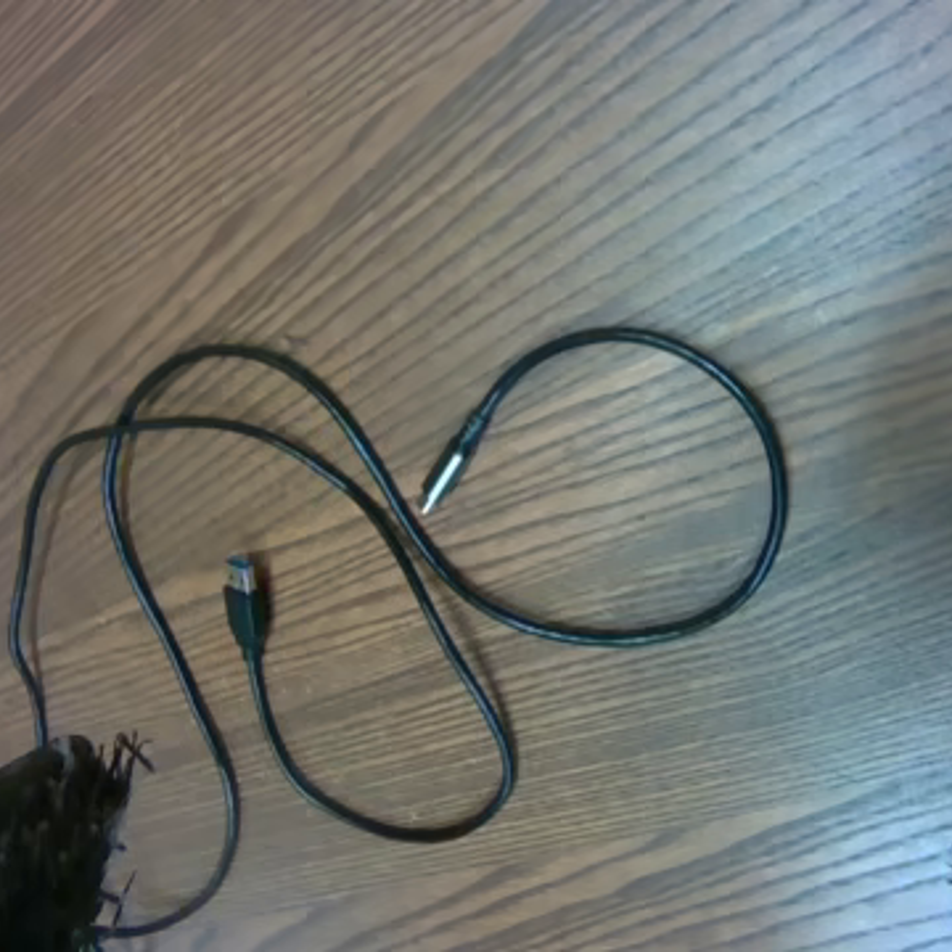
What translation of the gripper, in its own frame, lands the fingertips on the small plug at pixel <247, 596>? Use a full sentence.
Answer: Go 12.9 cm to the left, 12.5 cm down and 23.1 cm forward.
